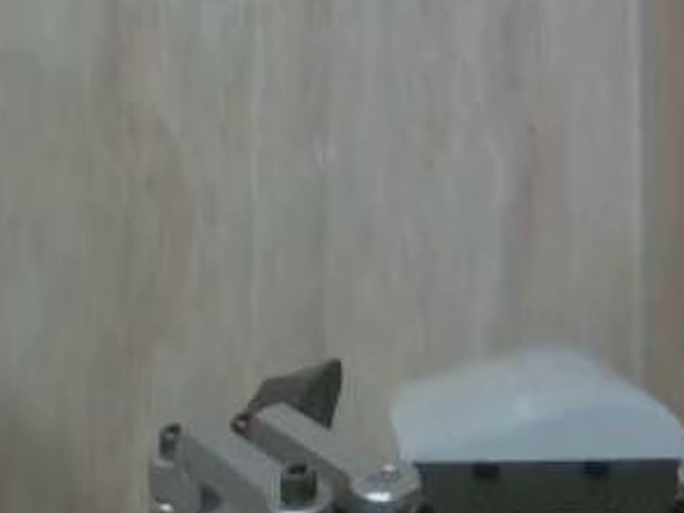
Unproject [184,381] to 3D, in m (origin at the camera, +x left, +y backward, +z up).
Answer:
(0.079, -0.423, -0.048)

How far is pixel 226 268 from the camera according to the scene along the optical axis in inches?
16.80

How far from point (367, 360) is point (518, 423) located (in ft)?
0.545

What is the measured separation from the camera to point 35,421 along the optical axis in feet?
1.385

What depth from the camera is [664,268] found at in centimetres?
39.7

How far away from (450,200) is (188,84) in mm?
153

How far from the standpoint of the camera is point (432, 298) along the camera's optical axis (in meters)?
0.427

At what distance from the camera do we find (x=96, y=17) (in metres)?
0.435

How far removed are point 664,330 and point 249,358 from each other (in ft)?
0.742

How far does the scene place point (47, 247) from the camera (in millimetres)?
427

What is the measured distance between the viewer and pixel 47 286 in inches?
16.78

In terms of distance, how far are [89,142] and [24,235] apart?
47 mm

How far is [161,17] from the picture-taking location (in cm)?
43.5

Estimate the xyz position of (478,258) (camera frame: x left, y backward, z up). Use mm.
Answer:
(-79, -429, -1)

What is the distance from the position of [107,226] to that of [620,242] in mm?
286

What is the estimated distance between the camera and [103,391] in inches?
16.66

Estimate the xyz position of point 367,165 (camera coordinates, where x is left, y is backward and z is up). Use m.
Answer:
(-0.016, -0.431, 0.039)

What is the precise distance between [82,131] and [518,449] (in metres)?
0.278
